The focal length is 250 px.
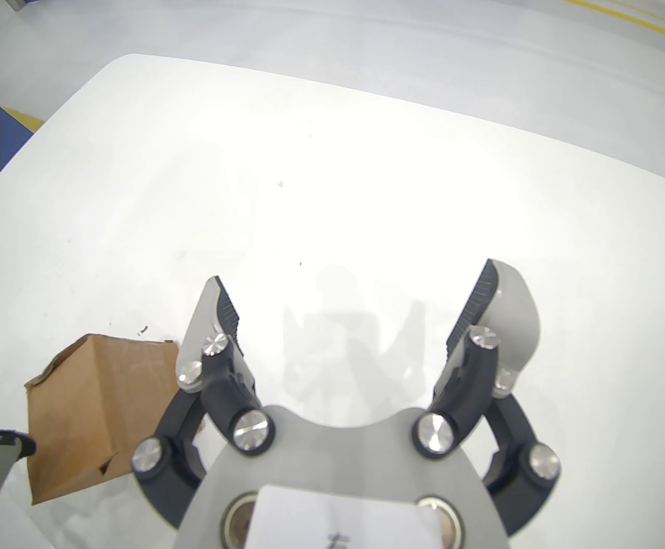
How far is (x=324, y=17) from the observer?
171.5cm

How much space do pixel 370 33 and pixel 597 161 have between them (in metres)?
1.865

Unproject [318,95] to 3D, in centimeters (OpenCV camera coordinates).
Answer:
(-2.8, -23.0, 35.4)

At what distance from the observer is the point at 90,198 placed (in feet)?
1.033

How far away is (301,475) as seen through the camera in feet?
0.163

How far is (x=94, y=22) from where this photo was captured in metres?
2.252

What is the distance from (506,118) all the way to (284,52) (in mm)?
1379

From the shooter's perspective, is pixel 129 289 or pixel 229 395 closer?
pixel 229 395

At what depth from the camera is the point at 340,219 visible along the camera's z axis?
0.268 metres

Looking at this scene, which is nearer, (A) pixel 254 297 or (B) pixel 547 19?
(A) pixel 254 297

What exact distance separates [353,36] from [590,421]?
2085mm

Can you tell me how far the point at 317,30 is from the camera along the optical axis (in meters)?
1.645

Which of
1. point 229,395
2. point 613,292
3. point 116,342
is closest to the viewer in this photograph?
point 229,395

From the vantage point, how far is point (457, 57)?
138.1 centimetres

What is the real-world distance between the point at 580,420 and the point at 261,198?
35.5 centimetres

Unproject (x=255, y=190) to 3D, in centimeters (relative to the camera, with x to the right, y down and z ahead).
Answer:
(-9.7, -7.9, 29.4)

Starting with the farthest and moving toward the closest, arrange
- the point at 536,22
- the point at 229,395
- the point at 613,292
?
the point at 536,22
the point at 613,292
the point at 229,395

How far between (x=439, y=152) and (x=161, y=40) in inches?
105.77

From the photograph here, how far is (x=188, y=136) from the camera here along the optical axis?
0.345 meters

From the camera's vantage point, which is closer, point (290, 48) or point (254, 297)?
point (254, 297)

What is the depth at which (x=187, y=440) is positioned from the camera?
0.068 metres

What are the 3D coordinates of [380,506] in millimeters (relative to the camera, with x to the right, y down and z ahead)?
(8, 48, 44)

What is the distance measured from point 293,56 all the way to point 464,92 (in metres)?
1.053
